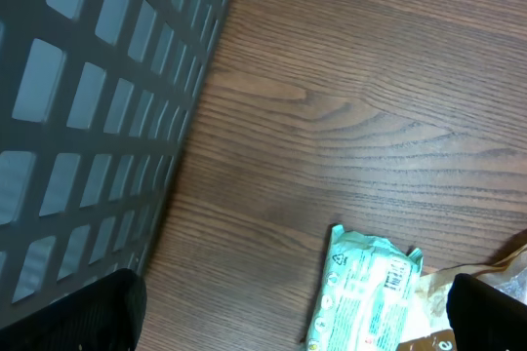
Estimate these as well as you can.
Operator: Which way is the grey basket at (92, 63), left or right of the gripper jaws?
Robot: Looks like left.
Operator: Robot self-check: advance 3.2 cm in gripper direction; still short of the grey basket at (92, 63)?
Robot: yes
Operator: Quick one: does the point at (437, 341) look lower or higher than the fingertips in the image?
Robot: In the image, the point at (437, 341) appears lower than the fingertips.
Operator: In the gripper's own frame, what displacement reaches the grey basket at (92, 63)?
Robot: The gripper should go 7.5 cm left, 5.8 cm up and 5.6 cm forward.
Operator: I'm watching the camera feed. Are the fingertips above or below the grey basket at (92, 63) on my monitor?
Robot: The fingertips appear below the grey basket at (92, 63) in the image.
